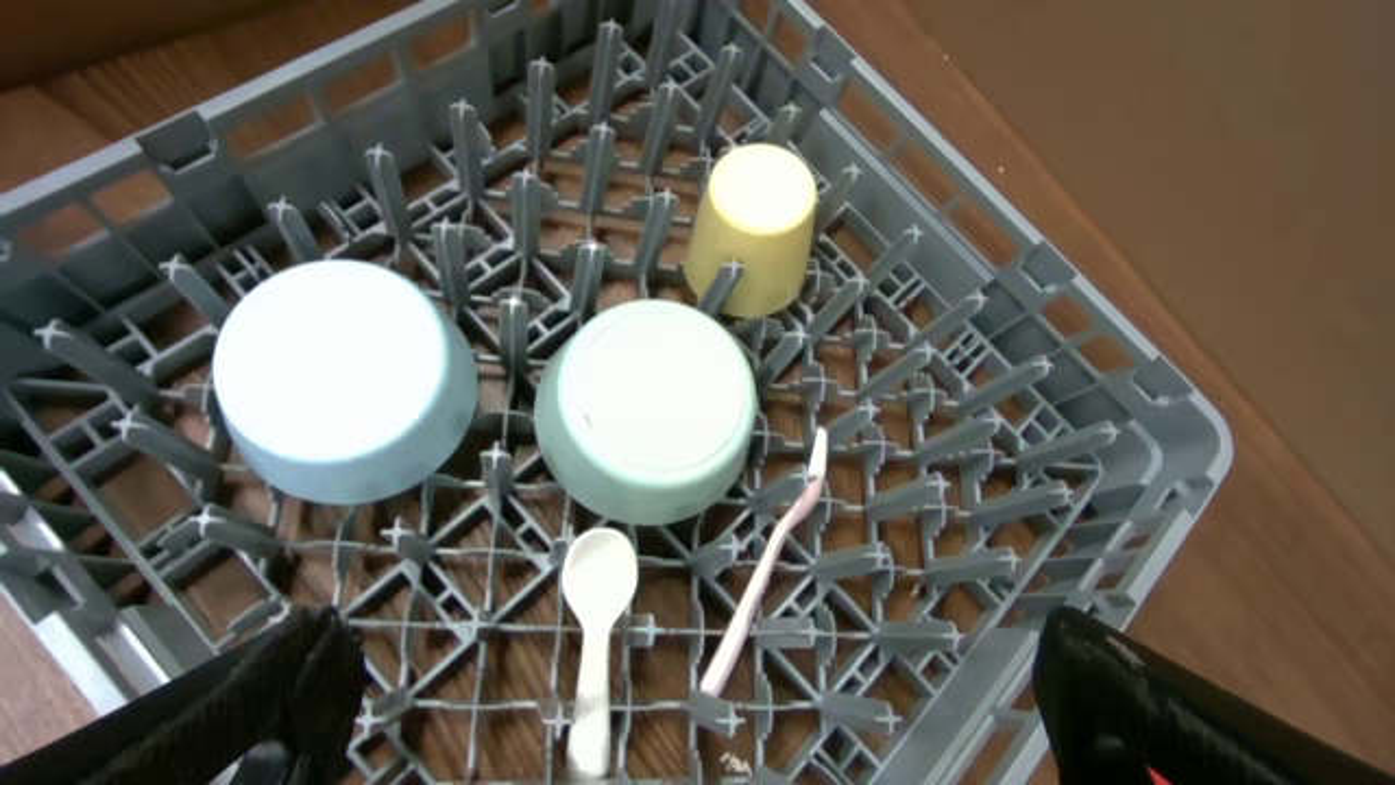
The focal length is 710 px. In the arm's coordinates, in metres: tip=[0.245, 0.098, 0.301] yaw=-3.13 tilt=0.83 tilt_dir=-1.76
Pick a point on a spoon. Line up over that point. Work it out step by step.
Spoon: pixel (598, 633)
Where the gripper would land: (567, 651)
Gap right in the image ≈ 0.013 m
Gap up in the image ≈ 0.009 m
Image right, in the arm's axes = (cos(yaw), sin(yaw)) = (cos(-3.13), sin(-3.13)) = (-1.000, -0.012)
Image up, in the arm's axes = (-sin(yaw), cos(yaw)) = (0.012, -1.000)
Move = gap right · image right + gap up · image up = 0.013 · (-1.000, -0.012) + 0.009 · (0.012, -1.000) = (-0.013, -0.009) m
Goal = tip + move = (0.245, 0.098) + (-0.013, -0.009) = (0.232, 0.089) m
Distance to move = √((-0.013)² + (-0.009)²) = 0.016 m
Lined up to begin with (within 0.02 m)? 0.016 < 0.02, so yes
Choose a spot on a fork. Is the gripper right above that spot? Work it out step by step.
Fork: pixel (755, 594)
Where the gripper would land: (567, 651)
Gap right in the image ≈ 0.094 m
Gap up in the image ≈ 0.030 m
Image right, in the arm's axes = (cos(yaw), sin(yaw)) = (cos(-3.13), sin(-3.13)) = (-1.000, -0.012)
Image up, in the arm's axes = (-sin(yaw), cos(yaw)) = (0.012, -1.000)
Move = gap right · image right + gap up · image up = 0.094 · (-1.000, -0.012) + 0.030 · (0.012, -1.000) = (-0.094, -0.031) m
Goal = tip + move = (0.245, 0.098) + (-0.094, -0.031) = (0.151, 0.067) m
Distance to move = √((-0.094)² + (-0.031)²) = 0.099 m
Lined up (within 0.02 m)? 0.099 ≥ 0.02, so no
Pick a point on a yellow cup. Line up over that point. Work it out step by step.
Yellow cup: pixel (755, 219)
Where the gripper would land: (567, 651)
Gap right in the image ≈ 0.074 m
Gap up in the image ≈ 0.212 m
Image right, in the arm's axes = (cos(yaw), sin(yaw)) = (cos(-3.13), sin(-3.13)) = (-1.000, -0.012)
Image up, in the arm's axes = (-sin(yaw), cos(yaw)) = (0.012, -1.000)
Move = gap right · image right + gap up · image up = 0.074 · (-1.000, -0.012) + 0.212 · (0.012, -1.000) = (-0.071, -0.213) m
Goal = tip + move = (0.245, 0.098) + (-0.071, -0.213) = (0.174, -0.115) m
Distance to move = √((-0.071)² + (-0.213)²) = 0.225 m
Lined up to begin with (within 0.02 m)? 0.225 ≥ 0.02, so no
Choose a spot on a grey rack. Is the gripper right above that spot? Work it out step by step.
Grey rack: pixel (1090, 328)
Where the gripper would land: (567, 651)
Gap right in the image ≈ 0.295 m
Gap up in the image ≈ 0.189 m
Image right, in the arm's axes = (cos(yaw), sin(yaw)) = (cos(-3.13), sin(-3.13)) = (-1.000, -0.012)
Image up, in the arm's axes = (-sin(yaw), cos(yaw)) = (0.012, -1.000)
Move = gap right · image right + gap up · image up = 0.295 · (-1.000, -0.012) + 0.189 · (0.012, -1.000) = (-0.293, -0.193) m
Goal = tip + move = (0.245, 0.098) + (-0.293, -0.193) = (-0.048, -0.095) m
Distance to move = √((-0.293)² + (-0.193)²) = 0.351 m
Lined up (within 0.02 m)? 0.351 ≥ 0.02, so no
